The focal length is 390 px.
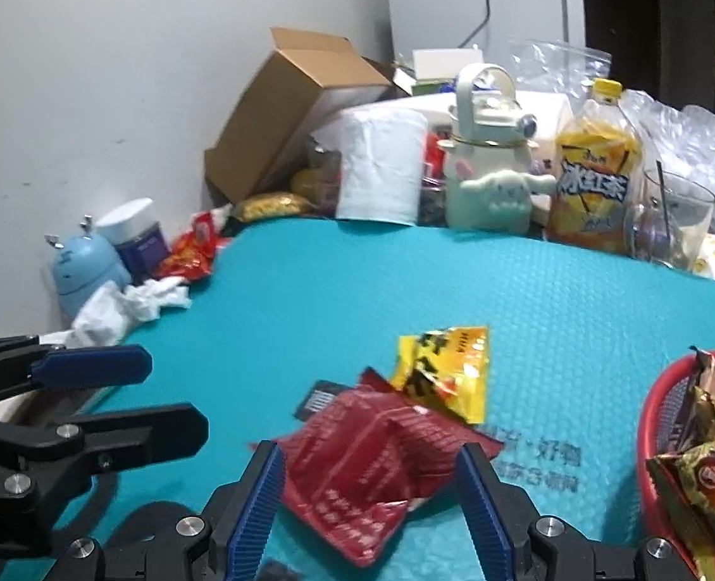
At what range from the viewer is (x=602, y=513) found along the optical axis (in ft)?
0.51

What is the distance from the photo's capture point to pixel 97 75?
1.149 feet

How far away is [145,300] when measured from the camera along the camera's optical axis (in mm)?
341

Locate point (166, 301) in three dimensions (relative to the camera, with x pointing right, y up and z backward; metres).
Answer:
(-0.191, -0.006, -0.359)

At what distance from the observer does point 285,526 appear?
7.05 inches

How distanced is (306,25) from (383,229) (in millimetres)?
608

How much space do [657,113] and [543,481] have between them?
76.9cm

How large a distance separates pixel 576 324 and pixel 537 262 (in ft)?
0.27

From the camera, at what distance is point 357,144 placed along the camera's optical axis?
413 millimetres

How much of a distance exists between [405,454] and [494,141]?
0.30 metres

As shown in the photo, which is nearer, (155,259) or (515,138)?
(515,138)

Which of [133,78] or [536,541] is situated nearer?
[536,541]

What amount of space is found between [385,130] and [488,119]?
111mm

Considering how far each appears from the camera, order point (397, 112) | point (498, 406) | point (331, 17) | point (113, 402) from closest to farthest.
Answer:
point (498, 406)
point (113, 402)
point (397, 112)
point (331, 17)

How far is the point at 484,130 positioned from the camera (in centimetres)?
34.1

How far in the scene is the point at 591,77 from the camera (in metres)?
0.49

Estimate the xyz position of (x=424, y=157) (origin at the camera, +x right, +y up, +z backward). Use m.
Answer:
(0.072, 0.149, -0.412)

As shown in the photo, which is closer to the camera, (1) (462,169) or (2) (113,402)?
(2) (113,402)

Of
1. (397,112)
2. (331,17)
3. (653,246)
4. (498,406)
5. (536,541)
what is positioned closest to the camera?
(536,541)

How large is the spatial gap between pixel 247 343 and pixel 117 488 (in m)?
0.16

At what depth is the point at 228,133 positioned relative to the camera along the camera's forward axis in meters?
0.50

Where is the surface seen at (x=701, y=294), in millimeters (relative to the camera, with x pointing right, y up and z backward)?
(326, 12, -265)

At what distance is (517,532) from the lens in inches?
2.65
